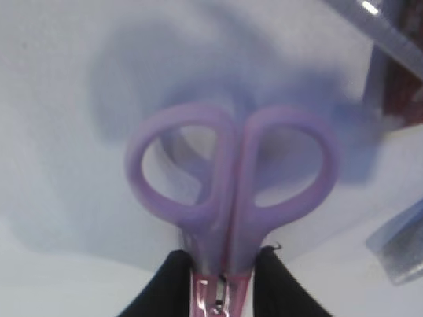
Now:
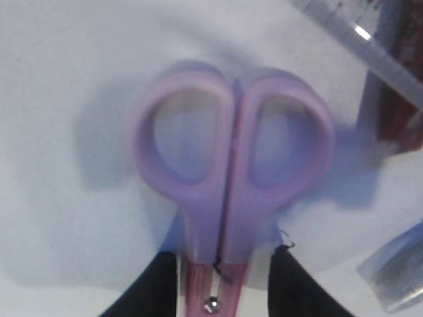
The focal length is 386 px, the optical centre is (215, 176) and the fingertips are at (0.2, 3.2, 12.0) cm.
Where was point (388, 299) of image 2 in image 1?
[396, 271]
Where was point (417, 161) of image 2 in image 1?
out of view
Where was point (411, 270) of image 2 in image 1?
[418, 243]
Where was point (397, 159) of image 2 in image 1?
[403, 132]
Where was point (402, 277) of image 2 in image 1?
[410, 250]
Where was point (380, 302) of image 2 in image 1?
[388, 274]
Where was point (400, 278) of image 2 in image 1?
[407, 251]
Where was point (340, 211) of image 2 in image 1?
[347, 187]
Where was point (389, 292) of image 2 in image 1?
[396, 264]
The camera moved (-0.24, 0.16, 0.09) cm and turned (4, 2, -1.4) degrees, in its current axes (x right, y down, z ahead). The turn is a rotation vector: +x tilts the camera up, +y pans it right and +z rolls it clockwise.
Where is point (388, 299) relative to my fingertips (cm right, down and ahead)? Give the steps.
In image 1: (396, 271)
Lens distortion: small
Without the rotation = (396, 271) rotated by (-4, -2, 1.4) degrees = (381, 303)
Disparity in x = 381 − 388 = -7 px, too small to triangulate
Depth ≈ 12.1 cm
Right of the camera = (x − centre x) × depth ÷ focal length = (388 − 215) × 12.1 ÷ 386 = 5.4 cm
Down from the camera = (y − centre y) × depth ÷ focal length = (299 − 176) × 12.1 ÷ 386 = 3.9 cm
From the fingertips = (right, down, depth) − fingertips = (5.4, 3.9, 12.1) − (0.2, 3.2, 12.0) = (5.2, 0.7, 0.1) cm
Between the fingers? no
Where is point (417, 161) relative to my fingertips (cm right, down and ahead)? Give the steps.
In image 1: out of view, so can't triangulate
Depth ≈ 11.0 cm
Right of the camera = (x − centre x) × depth ÷ focal length = (417 − 215) × 11.0 ÷ 386 = 5.8 cm
Down from the camera = (y − centre y) × depth ÷ focal length = (161 − 176) × 11.0 ÷ 386 = -0.4 cm
From the fingertips = (right, down, depth) − fingertips = (5.8, -0.4, 11.0) − (0.2, 3.2, 12.0) = (5.6, -3.6, -1.0) cm
Between the fingers? no
